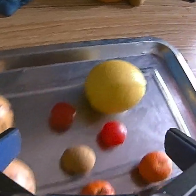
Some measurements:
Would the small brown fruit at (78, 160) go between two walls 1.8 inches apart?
Yes.
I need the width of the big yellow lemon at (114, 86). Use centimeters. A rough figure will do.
6
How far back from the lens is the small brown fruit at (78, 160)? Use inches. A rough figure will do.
8
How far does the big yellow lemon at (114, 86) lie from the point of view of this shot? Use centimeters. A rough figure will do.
22
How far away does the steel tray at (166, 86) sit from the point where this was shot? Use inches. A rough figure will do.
12
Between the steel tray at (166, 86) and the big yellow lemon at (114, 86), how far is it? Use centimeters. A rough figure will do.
10
